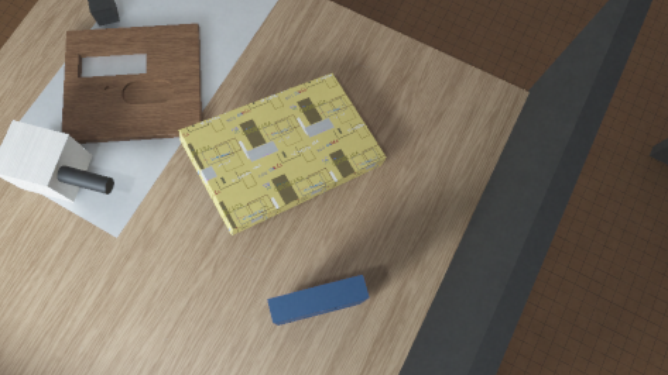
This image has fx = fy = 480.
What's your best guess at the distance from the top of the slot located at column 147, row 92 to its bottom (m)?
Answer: 0.005
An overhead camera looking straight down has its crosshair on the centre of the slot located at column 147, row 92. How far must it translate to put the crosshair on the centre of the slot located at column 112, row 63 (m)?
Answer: 0.073
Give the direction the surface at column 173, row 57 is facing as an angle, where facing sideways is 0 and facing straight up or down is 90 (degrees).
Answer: 90
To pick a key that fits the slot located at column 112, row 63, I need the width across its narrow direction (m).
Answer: 0.040
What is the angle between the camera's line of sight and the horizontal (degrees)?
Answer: 72
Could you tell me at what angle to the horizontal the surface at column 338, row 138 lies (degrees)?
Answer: 13
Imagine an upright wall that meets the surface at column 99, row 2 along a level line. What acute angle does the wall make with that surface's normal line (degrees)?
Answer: 1
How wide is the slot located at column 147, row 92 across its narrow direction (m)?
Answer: 0.038
